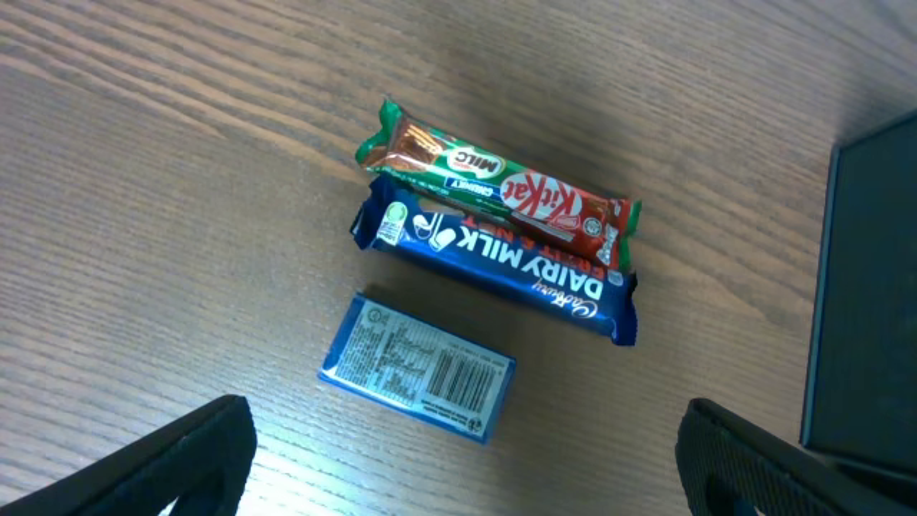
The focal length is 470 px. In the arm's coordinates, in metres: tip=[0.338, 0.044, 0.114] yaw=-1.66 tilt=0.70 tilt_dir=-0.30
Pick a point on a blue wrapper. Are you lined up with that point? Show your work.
Blue wrapper: at (460, 245)
Going straight down, the gripper lands at: (416, 395)
Error right in the picture ~ 0.019 m
Error up in the picture ~ 0.066 m
Picture right, in the arm's axes = (cos(yaw), sin(yaw)) = (cos(-1.66), sin(-1.66)) = (-0.089, -0.996)
Picture up, in the arm's axes = (-sin(yaw), cos(yaw)) = (0.996, -0.089)
Move = error right * picture right + error up * picture up = 0.019 * (-0.089, -0.996) + 0.066 * (0.996, -0.089) = (0.064, -0.025) m
Goal = tip + move = (0.338, 0.044) + (0.064, -0.025) = (0.402, 0.019) m
Length of the move = sqrt(0.064**2 + (-0.025)**2) = 0.069 m
Lined up (within 0.02 m)? 0.069 >= 0.02, so no
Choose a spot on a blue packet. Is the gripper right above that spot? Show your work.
Blue packet: at (396, 360)
Going straight down, the gripper lands at: (416, 395)
Error right in the picture ~ -0.008 m
Error up in the picture ~ 0.014 m
Picture right, in the arm's axes = (cos(yaw), sin(yaw)) = (cos(-1.66), sin(-1.66)) = (-0.089, -0.996)
Picture up, in the arm's axes = (-sin(yaw), cos(yaw)) = (0.996, -0.089)
Move = error right * picture right + error up * picture up = -0.008 * (-0.089, -0.996) + 0.014 * (0.996, -0.089) = (0.015, 0.007) m
Goal = tip + move = (0.338, 0.044) + (0.015, 0.007) = (0.353, 0.051) m
Length of the move = sqrt(0.015**2 + 0.007**2) = 0.017 m
Lined up (within 0.02 m)? 0.017 < 0.02, so yes
